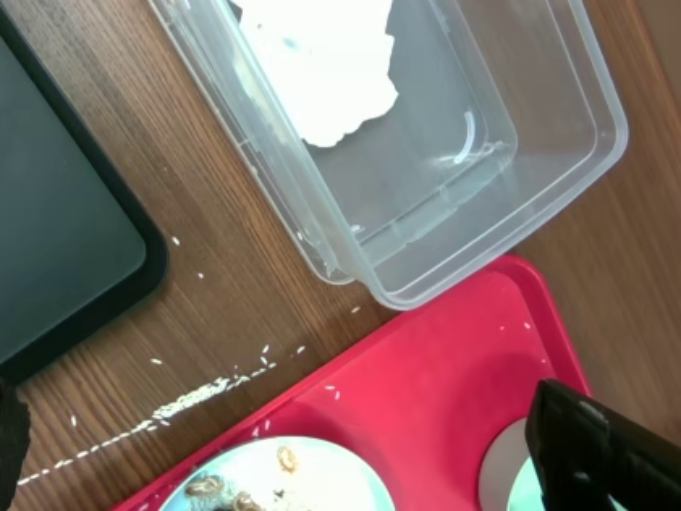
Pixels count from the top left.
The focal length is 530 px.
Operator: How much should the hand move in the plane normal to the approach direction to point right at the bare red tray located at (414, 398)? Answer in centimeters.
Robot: 10.3 cm to the right, then 21.7 cm down
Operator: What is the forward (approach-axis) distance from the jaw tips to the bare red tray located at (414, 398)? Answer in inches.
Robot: 8.7 in
